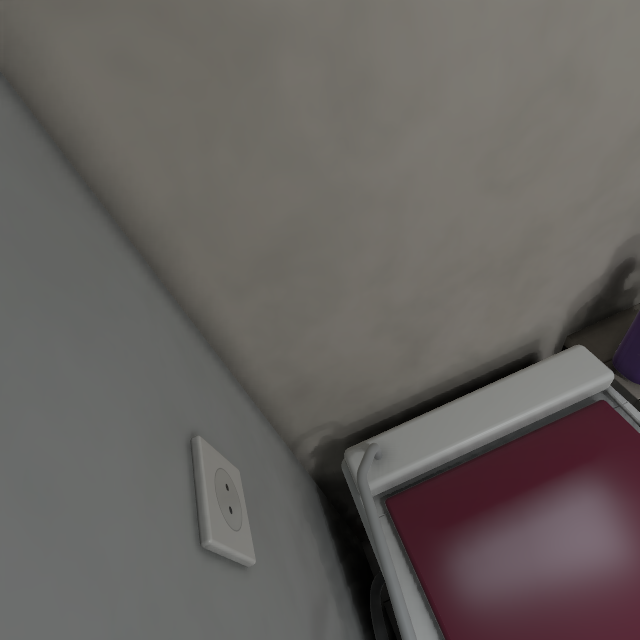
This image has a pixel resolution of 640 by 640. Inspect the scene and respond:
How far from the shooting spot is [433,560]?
0.56 meters

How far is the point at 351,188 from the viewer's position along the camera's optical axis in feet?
1.32

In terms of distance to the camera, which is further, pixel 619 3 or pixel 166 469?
pixel 619 3

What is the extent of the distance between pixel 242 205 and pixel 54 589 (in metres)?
0.32

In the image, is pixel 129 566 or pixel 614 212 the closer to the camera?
pixel 129 566

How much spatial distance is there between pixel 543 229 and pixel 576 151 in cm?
11.1

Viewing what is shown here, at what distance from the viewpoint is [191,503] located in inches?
10.35

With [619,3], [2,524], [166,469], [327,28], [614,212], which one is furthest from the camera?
[614,212]

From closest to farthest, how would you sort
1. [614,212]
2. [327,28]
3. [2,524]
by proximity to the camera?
[2,524], [327,28], [614,212]

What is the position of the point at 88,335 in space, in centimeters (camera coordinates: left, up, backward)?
(14.0, -0.9, -22.7)

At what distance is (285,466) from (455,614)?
0.31m

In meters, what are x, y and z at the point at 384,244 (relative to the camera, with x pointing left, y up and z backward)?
(-0.081, 0.095, -0.470)

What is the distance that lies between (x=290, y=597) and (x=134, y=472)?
26.6 centimetres

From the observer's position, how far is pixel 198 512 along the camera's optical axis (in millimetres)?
263

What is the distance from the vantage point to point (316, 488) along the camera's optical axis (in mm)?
863

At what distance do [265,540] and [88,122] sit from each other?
40.6 centimetres

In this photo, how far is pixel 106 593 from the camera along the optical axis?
0.521 ft

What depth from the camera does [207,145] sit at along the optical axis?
33.0 cm

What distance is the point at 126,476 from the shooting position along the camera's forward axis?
20.5 centimetres

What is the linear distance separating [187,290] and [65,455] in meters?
0.27

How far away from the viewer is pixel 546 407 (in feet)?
2.08

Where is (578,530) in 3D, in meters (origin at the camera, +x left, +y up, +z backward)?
(-0.370, -0.301, -0.537)
